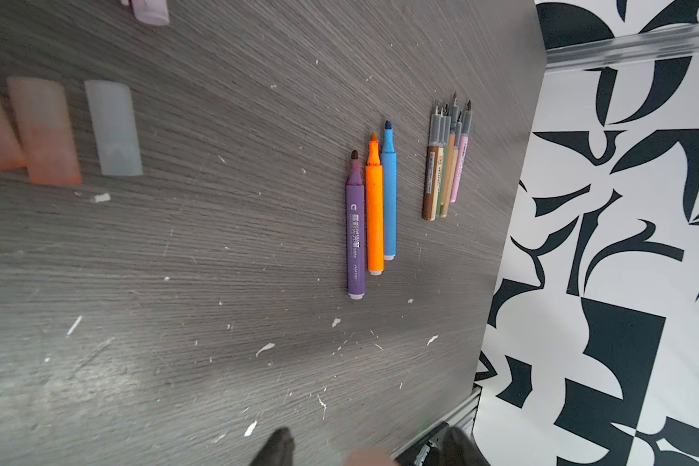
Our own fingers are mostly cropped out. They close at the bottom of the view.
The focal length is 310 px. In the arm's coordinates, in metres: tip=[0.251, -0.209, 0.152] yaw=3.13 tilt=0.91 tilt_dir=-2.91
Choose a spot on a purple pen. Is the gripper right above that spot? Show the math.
Purple pen: at (355, 182)
Where the gripper would land: (167, 317)
Gap right in the picture ≈ 0.149 m
Gap up in the picture ≈ 0.068 m
Picture right, in the arm's axes = (cos(yaw), sin(yaw)) = (cos(3.13), sin(3.13)) = (-1.000, 0.012)
Picture up, in the arm's axes = (-sin(yaw), cos(yaw)) = (-0.012, -1.000)
Move = gap right × picture right + gap up × picture up = 0.149 × (-1.000, 0.012) + 0.068 × (-0.012, -1.000) = (-0.150, -0.066) m
Target = tip + move = (0.251, -0.209) + (-0.150, -0.066) = (0.101, -0.275) m
Length of the move = √((-0.150)² + (-0.066)²) = 0.164 m
Lined up (within 0.02 m)? 0.164 ≥ 0.02, so no
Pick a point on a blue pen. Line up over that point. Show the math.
Blue pen: at (389, 156)
Where the gripper would land: (167, 317)
Gap right in the picture ≈ 0.195 m
Gap up in the picture ≈ 0.088 m
Picture right, in the arm's axes = (cos(yaw), sin(yaw)) = (cos(3.13), sin(3.13)) = (-1.000, 0.012)
Picture up, in the arm's axes = (-sin(yaw), cos(yaw)) = (-0.012, -1.000)
Move = gap right × picture right + gap up × picture up = 0.195 × (-1.000, 0.012) + 0.088 × (-0.012, -1.000) = (-0.196, -0.086) m
Target = tip + move = (0.251, -0.209) + (-0.196, -0.086) = (0.055, -0.295) m
Length of the move = √((-0.196)² + (-0.086)²) = 0.214 m
Already lined up (within 0.02 m)? 0.214 ≥ 0.02, so no
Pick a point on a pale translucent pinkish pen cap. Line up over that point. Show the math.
Pale translucent pinkish pen cap: at (155, 18)
Where the gripper would land: (167, 317)
Gap right in the picture ≈ 0.010 m (as if seen from straight overhead; perspective puts the point's pixel left of the landing spot)
Gap up in the picture ≈ 0.137 m
Picture right, in the arm's axes = (cos(yaw), sin(yaw)) = (cos(3.13), sin(3.13)) = (-1.000, 0.012)
Picture up, in the arm's axes = (-sin(yaw), cos(yaw)) = (-0.012, -1.000)
Move = gap right × picture right + gap up × picture up = 0.010 × (-1.000, 0.012) + 0.137 × (-0.012, -1.000) = (-0.012, -0.137) m
Target = tip + move = (0.251, -0.209) + (-0.012, -0.137) = (0.239, -0.346) m
Length of the move = √((-0.012)² + (-0.137)²) = 0.138 m
Already lined up (within 0.02 m)? 0.138 ≥ 0.02, so no
